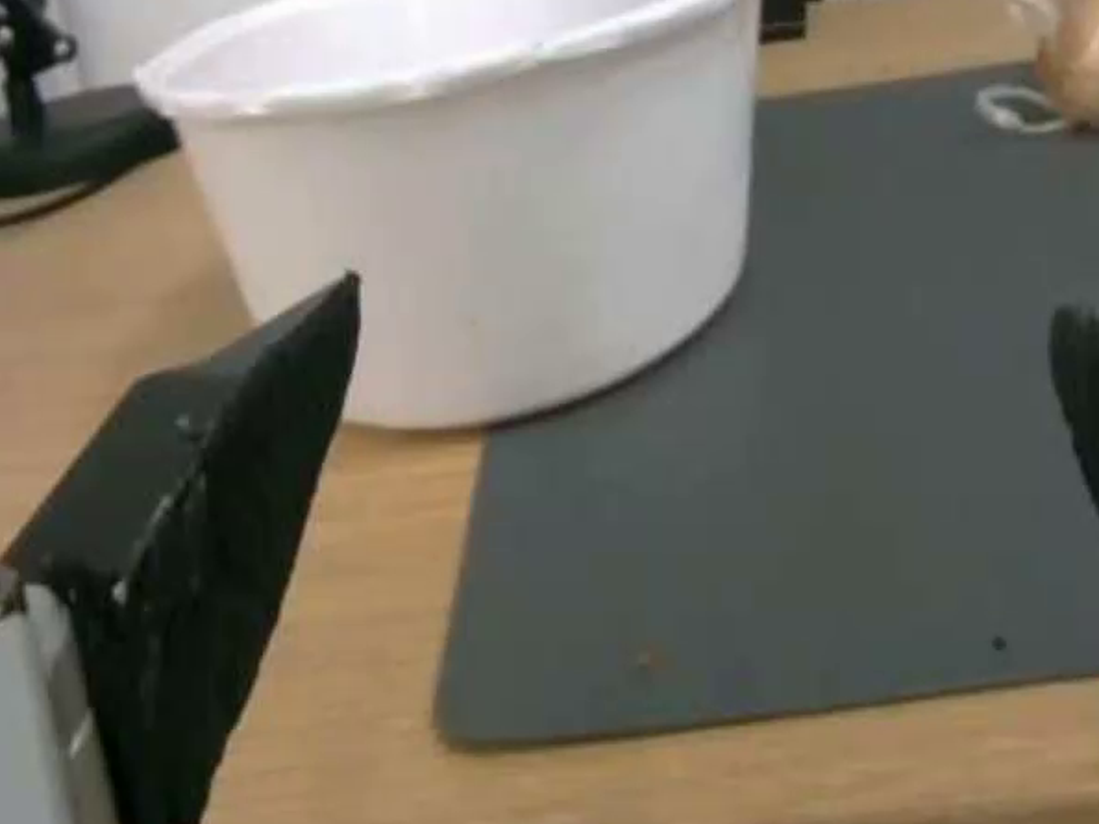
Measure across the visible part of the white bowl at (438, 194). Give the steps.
Actual size ≈ 17.2 cm
Endpoints: (227, 248), (750, 115)
Size in the image = √((750 - 227)² + (248 - 115)²) = 540 px
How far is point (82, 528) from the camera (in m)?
0.078
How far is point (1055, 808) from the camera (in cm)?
16.3
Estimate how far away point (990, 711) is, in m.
0.179
